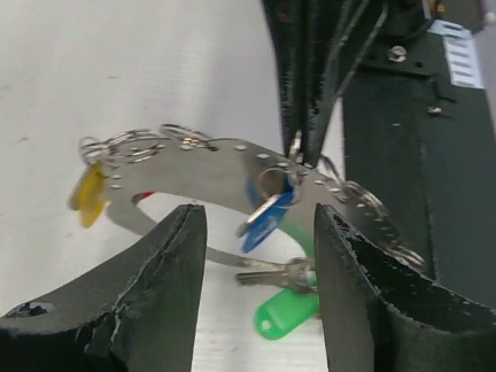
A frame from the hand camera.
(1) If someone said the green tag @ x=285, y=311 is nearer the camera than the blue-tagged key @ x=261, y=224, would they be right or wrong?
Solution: wrong
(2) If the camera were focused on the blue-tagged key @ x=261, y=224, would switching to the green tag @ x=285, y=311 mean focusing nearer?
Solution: no
